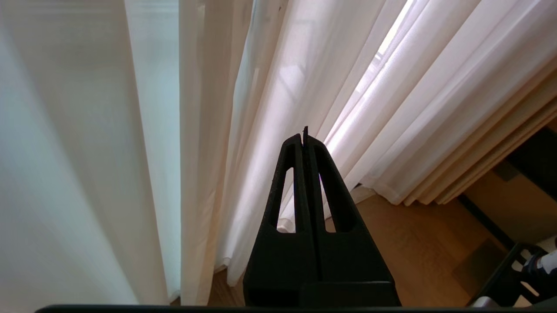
By my estimate, the spot at pixel column 119, row 72 is 14in from the camera.
By my estimate, the spot at pixel column 219, row 272 is 41in from the camera.
Relative to the camera, the spot at pixel column 118, row 29 sits at a depth of 13in.
The z-distance from the camera to the spot at pixel column 353, row 163 is 33in.
